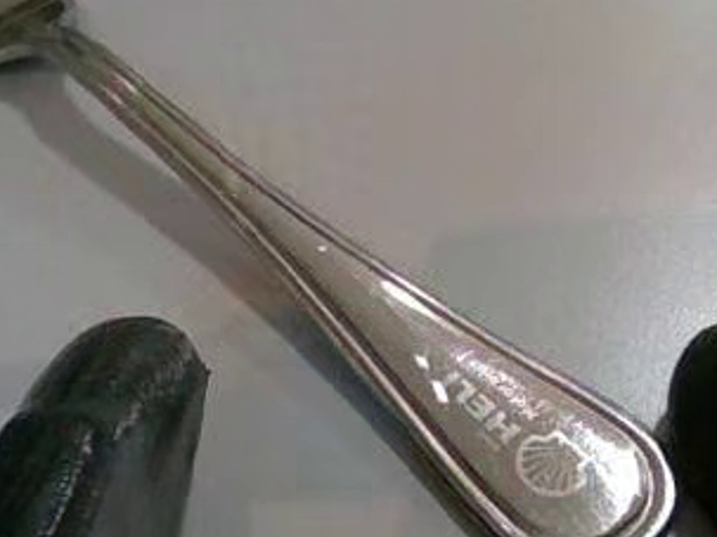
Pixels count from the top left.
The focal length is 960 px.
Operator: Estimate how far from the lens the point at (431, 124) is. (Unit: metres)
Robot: 0.141 metres
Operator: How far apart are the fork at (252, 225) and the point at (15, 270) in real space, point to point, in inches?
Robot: 1.3 inches
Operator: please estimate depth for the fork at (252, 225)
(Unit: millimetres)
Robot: 123 millimetres
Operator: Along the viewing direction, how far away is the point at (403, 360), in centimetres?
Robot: 10.8 centimetres
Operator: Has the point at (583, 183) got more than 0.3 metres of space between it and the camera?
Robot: No
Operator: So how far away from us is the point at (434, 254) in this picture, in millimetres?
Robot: 123 millimetres
